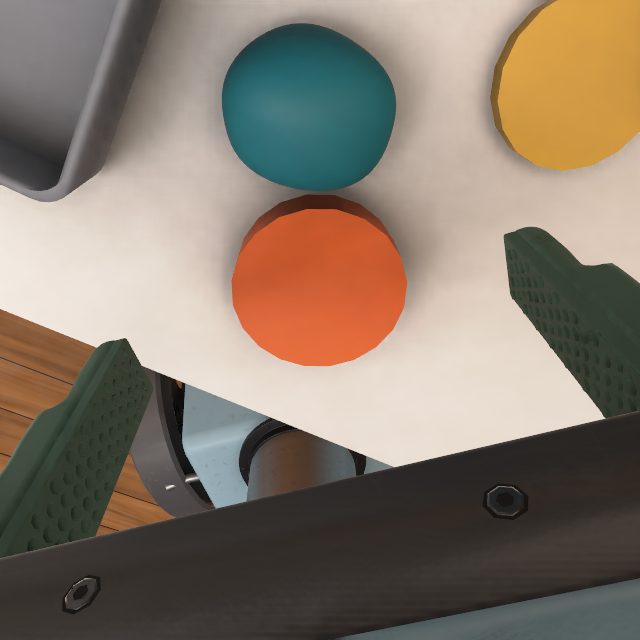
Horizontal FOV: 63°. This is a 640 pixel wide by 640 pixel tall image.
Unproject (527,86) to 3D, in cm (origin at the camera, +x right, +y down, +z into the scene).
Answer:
(6.9, -7.7, 17.2)

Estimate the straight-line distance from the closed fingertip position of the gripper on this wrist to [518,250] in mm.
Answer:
58

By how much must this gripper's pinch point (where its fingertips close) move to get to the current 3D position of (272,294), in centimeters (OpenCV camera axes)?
(-1.7, -0.8, 4.3)

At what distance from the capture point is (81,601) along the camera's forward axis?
0.199 ft

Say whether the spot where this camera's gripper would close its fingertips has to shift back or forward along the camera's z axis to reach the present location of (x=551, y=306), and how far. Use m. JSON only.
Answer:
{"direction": "back", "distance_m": 0.034}

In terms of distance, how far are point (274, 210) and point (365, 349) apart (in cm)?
6.5

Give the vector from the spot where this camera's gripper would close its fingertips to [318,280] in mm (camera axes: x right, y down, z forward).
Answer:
(0, -14, 41)

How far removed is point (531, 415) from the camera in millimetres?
252

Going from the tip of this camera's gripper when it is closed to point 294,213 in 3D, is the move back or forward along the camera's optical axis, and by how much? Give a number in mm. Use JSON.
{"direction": "forward", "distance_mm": 28}

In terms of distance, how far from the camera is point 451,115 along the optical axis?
7.23 inches

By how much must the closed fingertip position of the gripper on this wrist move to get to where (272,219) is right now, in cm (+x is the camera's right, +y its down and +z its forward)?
(-1.6, -3.4, 3.2)

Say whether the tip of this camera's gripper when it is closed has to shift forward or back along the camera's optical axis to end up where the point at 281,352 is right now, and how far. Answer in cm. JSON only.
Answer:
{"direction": "forward", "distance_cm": 5.6}

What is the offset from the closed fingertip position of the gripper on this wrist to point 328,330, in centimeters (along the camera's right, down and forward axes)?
(0.4, 0.5, 5.1)

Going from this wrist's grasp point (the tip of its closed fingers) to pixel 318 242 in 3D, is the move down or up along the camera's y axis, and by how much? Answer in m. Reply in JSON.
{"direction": "up", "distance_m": 0.027}

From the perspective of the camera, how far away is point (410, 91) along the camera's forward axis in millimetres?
179

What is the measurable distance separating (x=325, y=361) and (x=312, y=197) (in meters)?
0.065

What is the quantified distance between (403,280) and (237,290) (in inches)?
2.44

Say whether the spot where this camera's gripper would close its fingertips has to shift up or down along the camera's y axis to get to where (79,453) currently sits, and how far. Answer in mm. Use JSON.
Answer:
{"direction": "down", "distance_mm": 31}

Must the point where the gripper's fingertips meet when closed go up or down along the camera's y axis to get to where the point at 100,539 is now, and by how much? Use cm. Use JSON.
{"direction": "down", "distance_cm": 3.0}

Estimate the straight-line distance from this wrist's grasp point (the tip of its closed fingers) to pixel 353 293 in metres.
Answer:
0.047
